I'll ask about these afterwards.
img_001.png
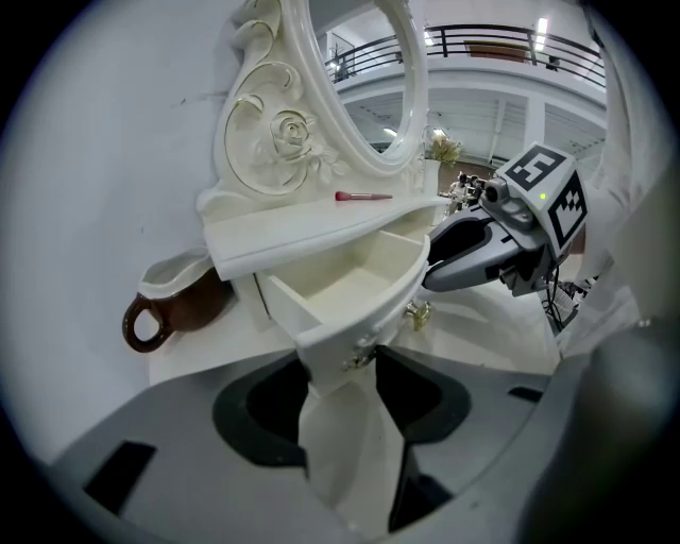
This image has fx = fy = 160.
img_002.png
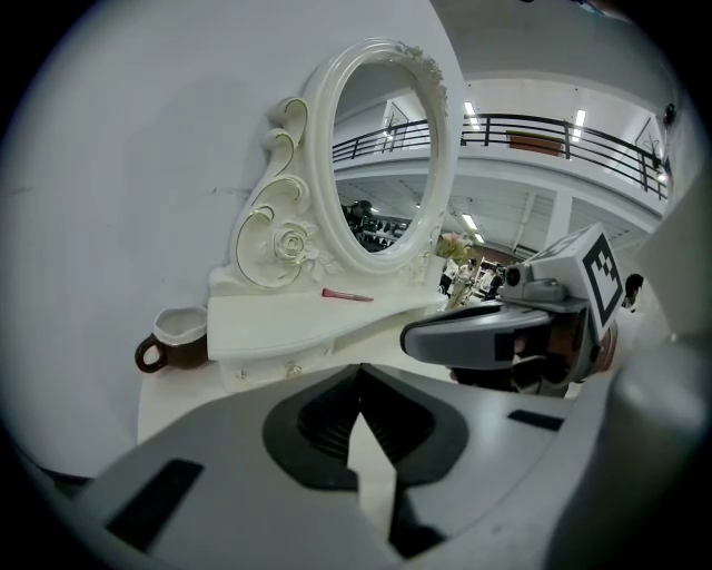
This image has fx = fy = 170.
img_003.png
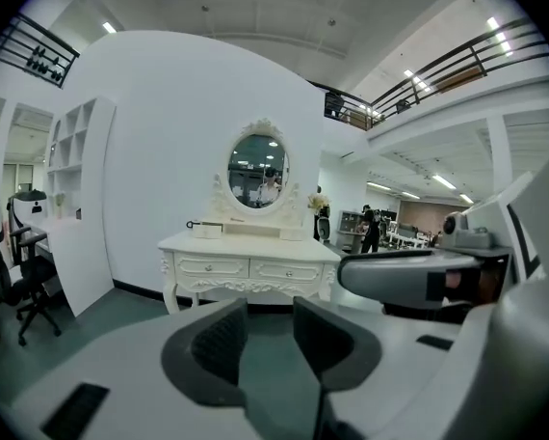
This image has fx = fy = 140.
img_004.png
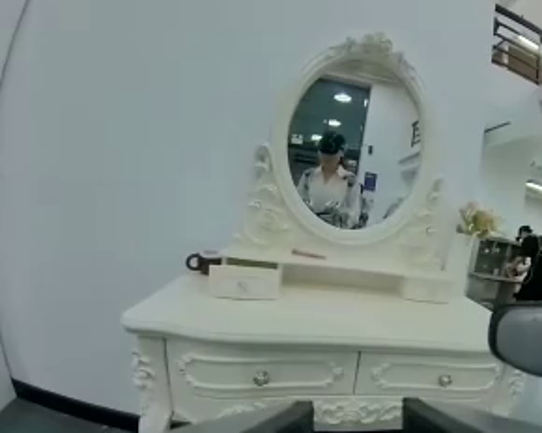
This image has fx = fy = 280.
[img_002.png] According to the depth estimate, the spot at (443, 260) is 70.3 cm from the camera.
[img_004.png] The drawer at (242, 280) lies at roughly 69.8 cm from the camera.
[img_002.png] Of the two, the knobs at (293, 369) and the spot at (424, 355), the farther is the knobs at (293, 369).
